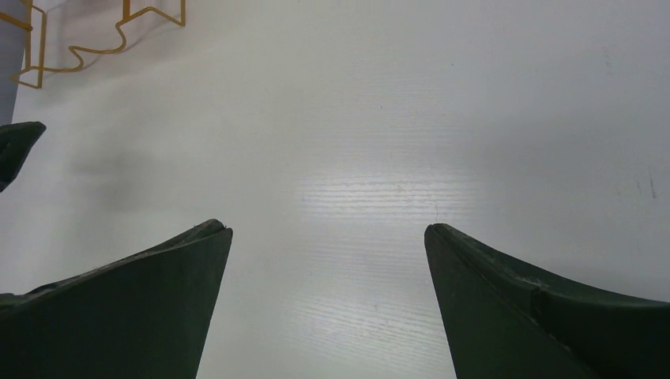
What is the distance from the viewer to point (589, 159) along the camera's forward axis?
0.889 feet

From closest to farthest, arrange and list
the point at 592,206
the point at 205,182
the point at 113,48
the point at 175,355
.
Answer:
the point at 175,355 < the point at 592,206 < the point at 205,182 < the point at 113,48

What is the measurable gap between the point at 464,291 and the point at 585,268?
22.2 cm

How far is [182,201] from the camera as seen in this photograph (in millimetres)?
435

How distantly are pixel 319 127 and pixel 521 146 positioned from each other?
19.7 centimetres

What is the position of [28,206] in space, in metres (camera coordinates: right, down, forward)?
(-0.514, 0.032, 0.570)

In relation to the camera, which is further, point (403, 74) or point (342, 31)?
point (342, 31)

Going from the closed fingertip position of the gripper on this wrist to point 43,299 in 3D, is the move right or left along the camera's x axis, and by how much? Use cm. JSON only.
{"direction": "left", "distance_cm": 4.9}

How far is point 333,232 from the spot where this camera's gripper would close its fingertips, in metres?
0.202

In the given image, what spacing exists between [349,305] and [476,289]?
0.250 m

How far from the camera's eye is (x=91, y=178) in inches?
20.27

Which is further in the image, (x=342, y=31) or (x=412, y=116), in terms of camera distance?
(x=342, y=31)

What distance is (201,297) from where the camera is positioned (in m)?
0.119

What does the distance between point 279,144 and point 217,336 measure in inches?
9.12

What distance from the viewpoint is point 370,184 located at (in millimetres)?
341

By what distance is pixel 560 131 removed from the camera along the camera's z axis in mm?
281

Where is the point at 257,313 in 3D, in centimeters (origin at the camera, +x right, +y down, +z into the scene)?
(-8.1, 13.8, 37.2)

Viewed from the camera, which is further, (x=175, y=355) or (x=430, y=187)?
(x=430, y=187)

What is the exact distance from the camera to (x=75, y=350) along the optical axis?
62 millimetres

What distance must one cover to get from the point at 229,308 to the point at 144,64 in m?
0.375

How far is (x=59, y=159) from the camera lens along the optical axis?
0.552m

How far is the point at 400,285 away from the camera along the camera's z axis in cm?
31.7

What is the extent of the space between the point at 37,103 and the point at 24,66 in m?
0.101

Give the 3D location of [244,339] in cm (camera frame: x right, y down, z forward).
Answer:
(-9.7, 16.8, 37.4)

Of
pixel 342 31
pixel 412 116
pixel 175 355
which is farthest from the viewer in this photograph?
pixel 342 31

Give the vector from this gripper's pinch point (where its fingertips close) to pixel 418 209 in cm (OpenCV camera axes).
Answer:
(8.3, 0.2, 17.0)

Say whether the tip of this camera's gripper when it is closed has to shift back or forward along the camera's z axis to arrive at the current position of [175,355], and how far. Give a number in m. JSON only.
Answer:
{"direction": "back", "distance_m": 0.049}
